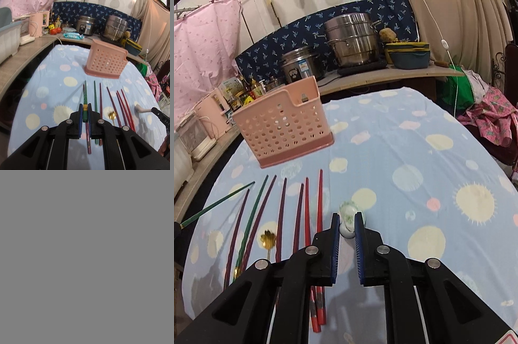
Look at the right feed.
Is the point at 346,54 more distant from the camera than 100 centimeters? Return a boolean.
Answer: false
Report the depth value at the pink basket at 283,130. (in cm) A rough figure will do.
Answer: about 31 centimeters
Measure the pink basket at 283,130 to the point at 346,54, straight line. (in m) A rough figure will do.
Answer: about 0.71 meters
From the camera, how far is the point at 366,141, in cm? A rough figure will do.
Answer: about 32 centimeters
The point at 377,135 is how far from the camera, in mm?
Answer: about 327 millimeters
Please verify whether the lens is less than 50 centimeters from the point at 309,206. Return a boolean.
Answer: true
